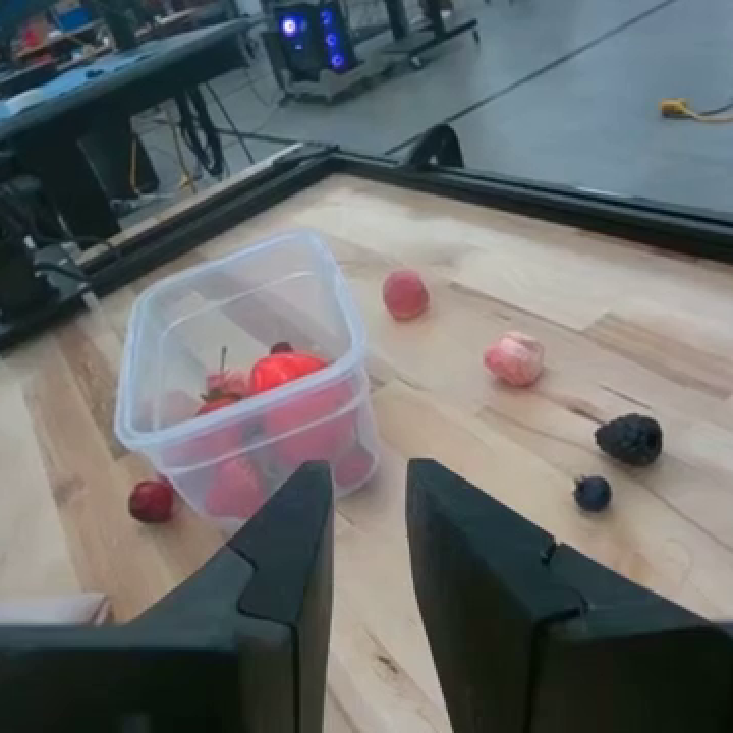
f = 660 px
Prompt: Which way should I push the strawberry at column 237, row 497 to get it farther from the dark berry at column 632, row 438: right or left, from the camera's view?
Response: left

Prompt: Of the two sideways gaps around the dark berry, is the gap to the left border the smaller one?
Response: no

